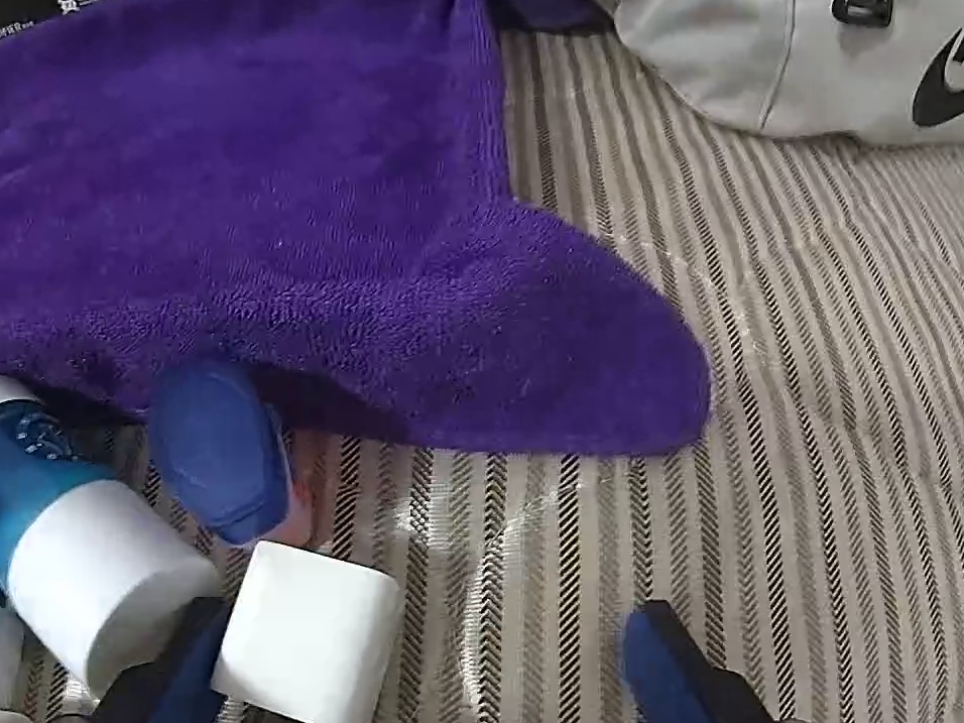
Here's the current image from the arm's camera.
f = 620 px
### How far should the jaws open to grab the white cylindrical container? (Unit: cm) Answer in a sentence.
The span of the white cylindrical container from edge to edge is 2.8 centimetres.

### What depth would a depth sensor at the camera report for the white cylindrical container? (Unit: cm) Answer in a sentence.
The range from the camera to the white cylindrical container is 9.7 centimetres.

